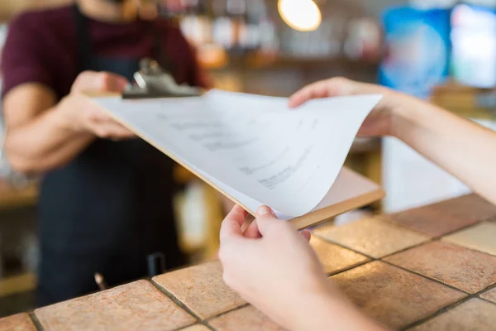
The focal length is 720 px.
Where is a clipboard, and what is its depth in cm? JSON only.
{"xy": [170, 89], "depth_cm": 89.9}
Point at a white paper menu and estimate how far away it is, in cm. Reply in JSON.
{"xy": [252, 142], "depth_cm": 81.3}
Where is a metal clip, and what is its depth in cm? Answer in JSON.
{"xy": [157, 83], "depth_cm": 89.1}
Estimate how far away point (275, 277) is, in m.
0.624
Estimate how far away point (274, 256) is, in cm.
63.0
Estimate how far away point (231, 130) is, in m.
0.847
